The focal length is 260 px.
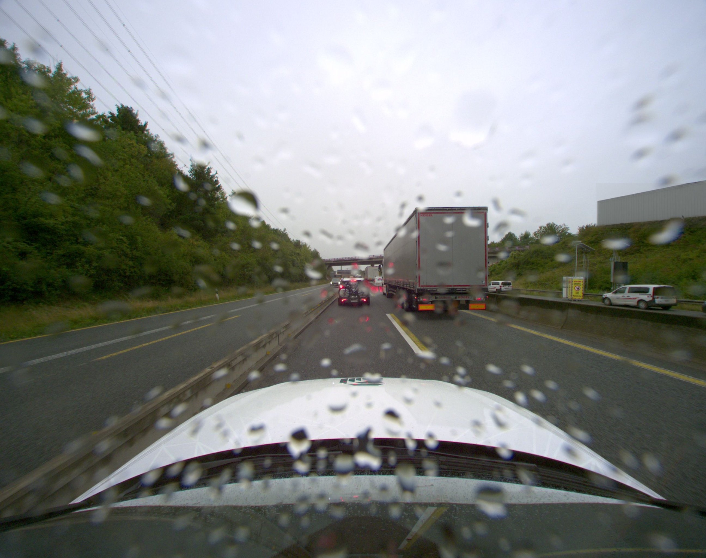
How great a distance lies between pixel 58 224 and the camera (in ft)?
34.4

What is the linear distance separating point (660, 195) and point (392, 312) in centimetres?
9543

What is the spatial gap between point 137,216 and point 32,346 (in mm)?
13368

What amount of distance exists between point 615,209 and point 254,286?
96.1 metres

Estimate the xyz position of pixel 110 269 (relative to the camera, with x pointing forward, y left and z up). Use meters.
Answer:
(13.74, 12.86, 0.43)

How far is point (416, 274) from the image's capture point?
9.23 m

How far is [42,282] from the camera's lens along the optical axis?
10979 mm

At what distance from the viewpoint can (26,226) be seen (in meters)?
10.7

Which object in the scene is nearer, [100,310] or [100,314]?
[100,314]

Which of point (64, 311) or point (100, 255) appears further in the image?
point (100, 255)

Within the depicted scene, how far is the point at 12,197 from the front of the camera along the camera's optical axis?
10.4 meters

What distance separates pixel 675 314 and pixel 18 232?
20965 mm

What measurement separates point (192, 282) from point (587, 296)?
1468 inches

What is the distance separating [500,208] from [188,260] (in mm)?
21361

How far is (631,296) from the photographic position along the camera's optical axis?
20435 millimetres

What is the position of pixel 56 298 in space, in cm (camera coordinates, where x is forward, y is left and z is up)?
(1079, 1232, -83)

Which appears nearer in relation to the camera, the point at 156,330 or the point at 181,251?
the point at 156,330

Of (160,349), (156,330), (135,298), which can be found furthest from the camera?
(135,298)

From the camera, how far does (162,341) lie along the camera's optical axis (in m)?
6.47

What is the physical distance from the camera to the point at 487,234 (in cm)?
914

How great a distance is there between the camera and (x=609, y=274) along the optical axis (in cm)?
3018

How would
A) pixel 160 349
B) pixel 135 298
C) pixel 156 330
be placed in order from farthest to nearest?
pixel 135 298
pixel 156 330
pixel 160 349

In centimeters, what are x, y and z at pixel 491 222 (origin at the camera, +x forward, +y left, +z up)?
(908, -459, 187)
